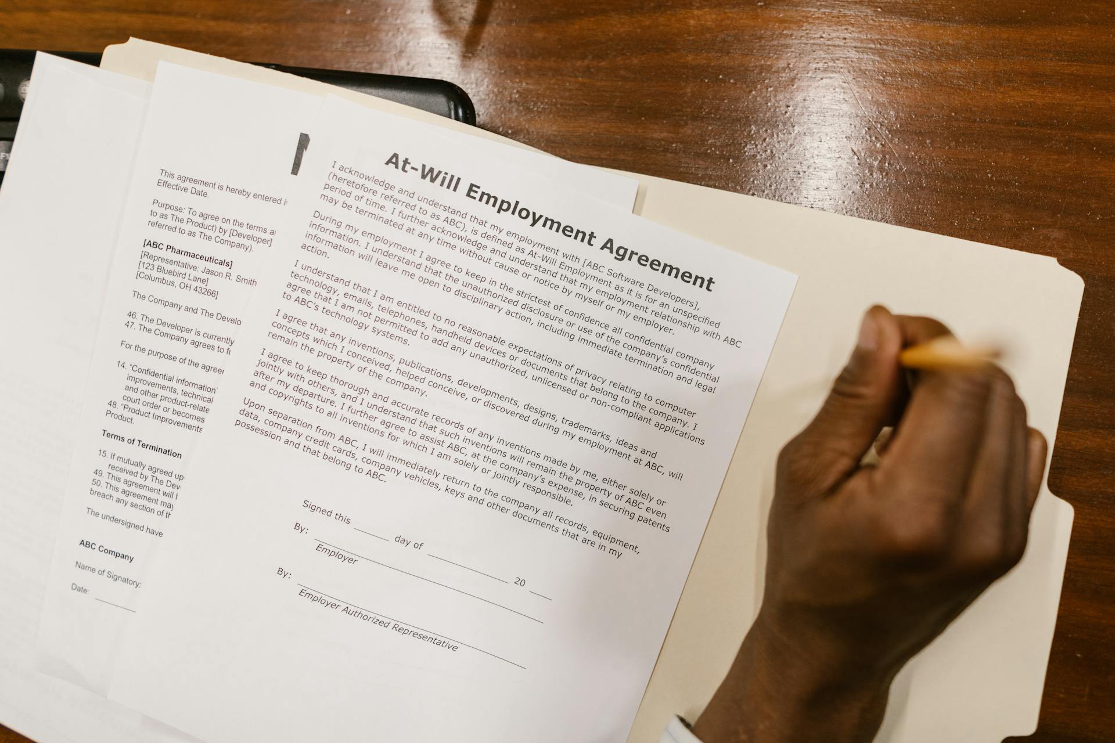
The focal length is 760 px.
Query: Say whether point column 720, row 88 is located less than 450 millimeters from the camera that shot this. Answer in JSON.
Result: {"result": true}
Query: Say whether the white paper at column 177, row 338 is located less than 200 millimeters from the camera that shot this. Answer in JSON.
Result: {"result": false}
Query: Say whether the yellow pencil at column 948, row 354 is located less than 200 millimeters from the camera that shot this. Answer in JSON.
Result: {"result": false}
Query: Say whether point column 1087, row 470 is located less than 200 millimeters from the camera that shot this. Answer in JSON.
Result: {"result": false}
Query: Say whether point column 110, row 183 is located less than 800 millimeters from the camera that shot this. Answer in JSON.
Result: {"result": true}
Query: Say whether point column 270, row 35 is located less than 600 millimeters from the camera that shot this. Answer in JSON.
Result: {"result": true}
